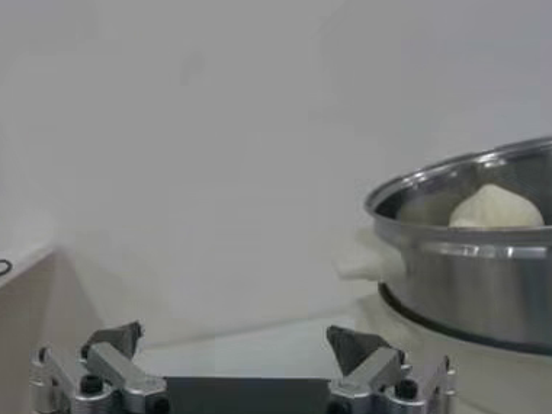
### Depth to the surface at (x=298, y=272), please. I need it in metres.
Somewhere near 0.719 m.

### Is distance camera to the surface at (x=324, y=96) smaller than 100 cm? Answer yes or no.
yes

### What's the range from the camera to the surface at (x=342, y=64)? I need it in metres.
0.668 m.

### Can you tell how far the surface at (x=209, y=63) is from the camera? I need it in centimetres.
Roughly 66.5 cm.

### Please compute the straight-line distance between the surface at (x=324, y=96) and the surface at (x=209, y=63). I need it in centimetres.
The distance is about 16.6 cm.

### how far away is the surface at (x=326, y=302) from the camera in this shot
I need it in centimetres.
That's 72.6 cm.

